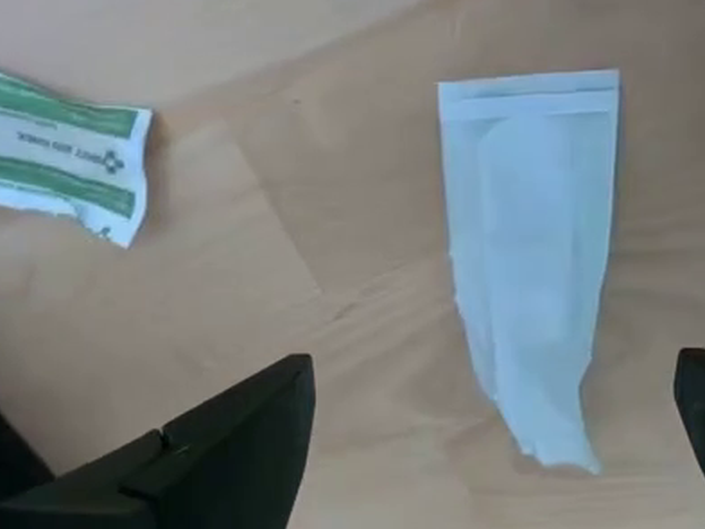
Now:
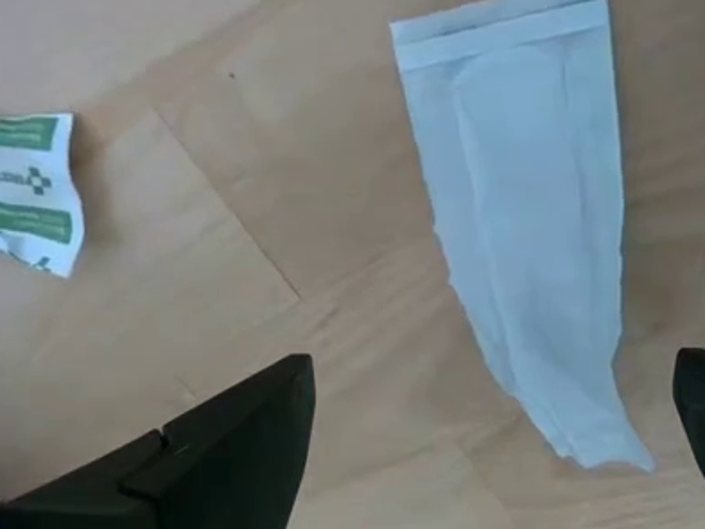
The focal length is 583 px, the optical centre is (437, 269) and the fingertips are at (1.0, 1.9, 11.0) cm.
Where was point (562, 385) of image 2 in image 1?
[535, 395]
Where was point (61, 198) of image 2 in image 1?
[130, 179]
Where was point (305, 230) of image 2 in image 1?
[337, 236]
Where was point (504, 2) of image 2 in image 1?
[534, 80]
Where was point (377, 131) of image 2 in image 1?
[412, 166]
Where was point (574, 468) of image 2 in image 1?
[534, 465]
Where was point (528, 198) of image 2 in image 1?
[529, 237]
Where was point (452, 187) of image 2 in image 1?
[470, 220]
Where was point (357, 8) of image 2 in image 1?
[408, 63]
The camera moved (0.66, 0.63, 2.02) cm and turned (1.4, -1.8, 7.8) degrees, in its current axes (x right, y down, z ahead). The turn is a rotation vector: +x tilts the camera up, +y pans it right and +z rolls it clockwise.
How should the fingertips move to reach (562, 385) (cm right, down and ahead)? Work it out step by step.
In image 1: (535, 395)
Lens distortion: small
Without the rotation = (535, 395) rotated by (-1.4, 1.8, -7.8) degrees = (572, 395)
Parallax in x = 572 − 562 = 10 px
Pixels from centre = 572 − 437 = 135 px
Depth = (focal length × move right − pixels from centre × move ahead) ÷ parallax = (583 × 0.66 − 135 × 2.02) ÷ 10 = (384.78 − 272.7) ÷ 10 = 112.08 ÷ 10 = 11.2 cm
Right of the camera = (x − centre x) × depth ÷ focal length = (562 − 437) × 11.2 ÷ 583 = 2.4 cm
Down from the camera = (y − centre y) × depth ÷ focal length = (385 − 269) × 11.2 ÷ 583 = 2.2 cm
From the fingertips = (right, down, depth) − fingertips = (2.4, 2.2, 11.2) − (1.0, 1.9, 11.0) = (1.4, 0.3, 0.2) cm
Between the fingers? yes
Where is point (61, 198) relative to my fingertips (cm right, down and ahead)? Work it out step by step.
In image 1: (130, 179)
Lens distortion: small
Without the rotation = (130, 179) rotated by (-1.4, 1.8, -7.8) degrees = (146, 235)
Parallax in x = 146 − 61 = 85 px
Pixels from centre = 146 − 437 = -291 px
Depth = (focal length × move right − pixels from centre × move ahead) ÷ parallax = (583 × 0.66 − (-291) × 2.02) ÷ 85 = (384.78 − (-587.82)) ÷ 85 = 972.6 ÷ 85 = 11.4 cm
Right of the camera = (x − centre x) × depth ÷ focal length = (61 − 437) × 11.4 ÷ 583 = -7.4 cm
Down from the camera = (y − centre y) × depth ÷ focal length = (198 − 269) × 11.4 ÷ 583 = -1.4 cm
From the fingertips = (right, down, depth) − fingertips = (-7.4, -1.4, 11.4) − (1.0, 1.9, 11.0) = (-8.4, -3.3, 0.4) cm
Between the fingers? no
